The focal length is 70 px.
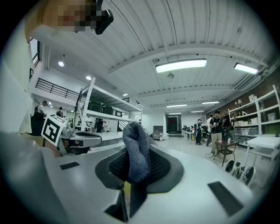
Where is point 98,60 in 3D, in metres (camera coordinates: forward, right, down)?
(1.436, -1.213, -1.459)

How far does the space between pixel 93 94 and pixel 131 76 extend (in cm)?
149.8

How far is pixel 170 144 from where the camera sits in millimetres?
3923

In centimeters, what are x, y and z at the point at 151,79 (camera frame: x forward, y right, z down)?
(229.3, 38.6, -119.3)

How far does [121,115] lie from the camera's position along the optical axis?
173.0 centimetres

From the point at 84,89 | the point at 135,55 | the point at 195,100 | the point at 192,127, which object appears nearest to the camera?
the point at 84,89

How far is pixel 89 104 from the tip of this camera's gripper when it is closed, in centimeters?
123.6

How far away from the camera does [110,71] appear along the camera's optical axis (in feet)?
5.719

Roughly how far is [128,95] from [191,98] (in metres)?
3.842

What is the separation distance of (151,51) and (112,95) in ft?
4.432

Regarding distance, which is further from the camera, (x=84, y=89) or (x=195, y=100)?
(x=195, y=100)

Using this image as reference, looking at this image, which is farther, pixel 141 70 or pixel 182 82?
pixel 182 82

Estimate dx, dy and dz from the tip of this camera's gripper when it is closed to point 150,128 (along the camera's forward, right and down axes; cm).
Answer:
(579.7, 88.2, 153.5)

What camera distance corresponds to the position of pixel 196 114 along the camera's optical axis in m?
5.336

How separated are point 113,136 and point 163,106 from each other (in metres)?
4.319

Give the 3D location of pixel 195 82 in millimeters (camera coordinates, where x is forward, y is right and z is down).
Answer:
(2099, 2235, -1164)

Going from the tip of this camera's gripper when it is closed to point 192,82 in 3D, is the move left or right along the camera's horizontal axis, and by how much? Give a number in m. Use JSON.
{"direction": "right", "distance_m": 2.089}

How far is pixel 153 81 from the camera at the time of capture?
2383 millimetres

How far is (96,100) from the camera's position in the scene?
5.149 feet

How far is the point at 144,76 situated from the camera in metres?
2.159

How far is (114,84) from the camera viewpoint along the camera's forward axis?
7.549 feet

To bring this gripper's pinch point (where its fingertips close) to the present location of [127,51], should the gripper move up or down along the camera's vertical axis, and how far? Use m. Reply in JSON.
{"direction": "up", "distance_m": 1.519}

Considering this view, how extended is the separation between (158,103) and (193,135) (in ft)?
13.602

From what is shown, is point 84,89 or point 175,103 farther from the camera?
point 175,103

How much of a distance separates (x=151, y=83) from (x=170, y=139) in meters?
5.410

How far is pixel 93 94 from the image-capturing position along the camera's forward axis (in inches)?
47.73

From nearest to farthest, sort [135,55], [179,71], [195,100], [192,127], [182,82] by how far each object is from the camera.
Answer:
1. [135,55]
2. [179,71]
3. [182,82]
4. [195,100]
5. [192,127]
